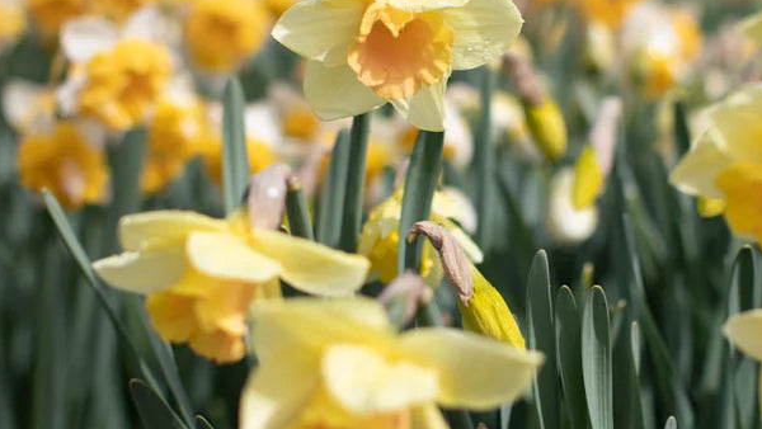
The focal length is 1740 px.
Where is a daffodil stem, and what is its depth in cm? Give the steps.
Position in the image: (419, 193)
Endpoints: (400, 272), (431, 131)
Apparent span = √((431 − 400)² + (272 − 131)²) = 144 px
Actual span ≈ 5.0 cm
Distance = focal length × actual span ÷ apparent span = 1740 × 5.0 ÷ 144 = 60.4 cm
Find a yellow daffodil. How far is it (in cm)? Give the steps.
Position in the image: (367, 394)
Endpoints: (245, 391), (514, 396)
Apparent span = √((514 − 245)² + (396 − 391)²) = 269 px
Actual span ≈ 7.3 cm
Distance = focal length × actual span ÷ apparent span = 1740 × 7.3 ÷ 269 = 47.2 cm
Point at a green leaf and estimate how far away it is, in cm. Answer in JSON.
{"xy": [600, 378], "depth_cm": 58.7}
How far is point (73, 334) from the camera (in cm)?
85.5
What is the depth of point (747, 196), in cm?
54.0
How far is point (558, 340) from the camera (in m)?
0.61
